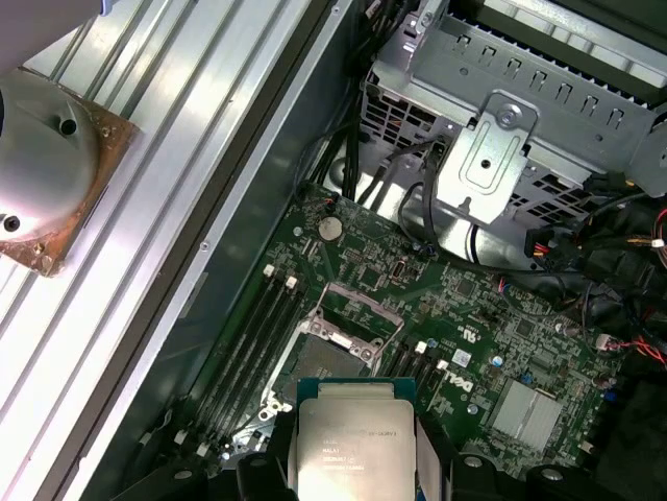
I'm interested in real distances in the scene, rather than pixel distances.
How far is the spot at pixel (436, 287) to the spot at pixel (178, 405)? 23.3 centimeters.
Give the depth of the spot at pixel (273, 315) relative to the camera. 34.0 centimeters.
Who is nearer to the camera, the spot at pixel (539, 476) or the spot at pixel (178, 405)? The spot at pixel (539, 476).
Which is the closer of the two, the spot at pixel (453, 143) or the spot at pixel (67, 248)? The spot at pixel (453, 143).
